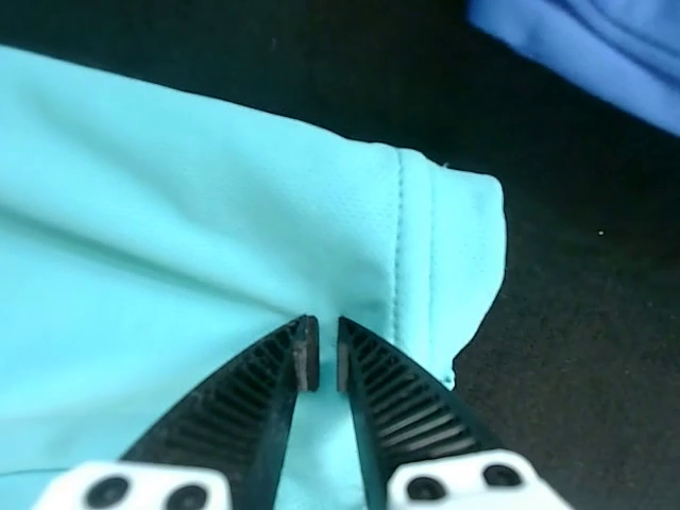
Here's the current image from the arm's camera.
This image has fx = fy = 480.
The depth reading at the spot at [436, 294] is 12 centimetres.
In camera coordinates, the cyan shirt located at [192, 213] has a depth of 12 centimetres.
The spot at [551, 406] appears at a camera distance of 15 centimetres.
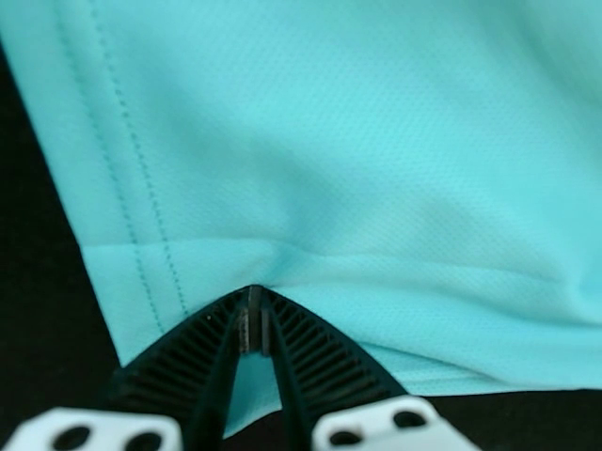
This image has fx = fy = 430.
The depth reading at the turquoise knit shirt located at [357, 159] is 11 centimetres.
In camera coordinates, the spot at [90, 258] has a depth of 12 centimetres.
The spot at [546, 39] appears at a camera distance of 11 centimetres.
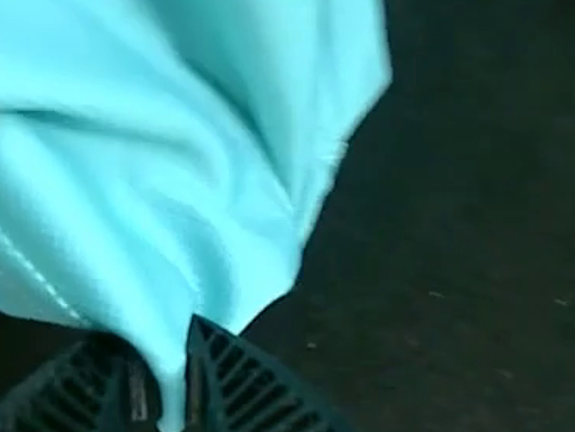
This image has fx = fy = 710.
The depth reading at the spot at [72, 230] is 12 centimetres.
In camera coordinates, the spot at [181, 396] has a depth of 12 centimetres.
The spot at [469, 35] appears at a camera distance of 19 centimetres.
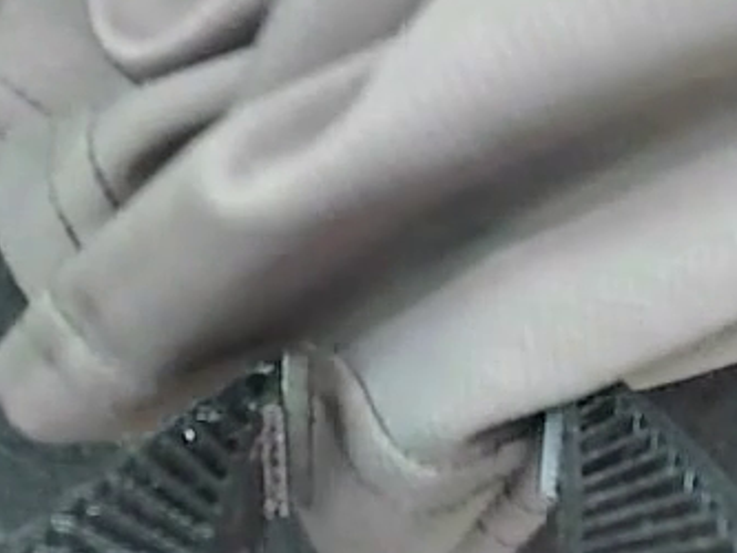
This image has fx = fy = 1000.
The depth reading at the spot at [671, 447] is 12 centimetres.
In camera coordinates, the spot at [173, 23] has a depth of 14 centimetres.
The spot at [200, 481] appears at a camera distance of 12 centimetres.
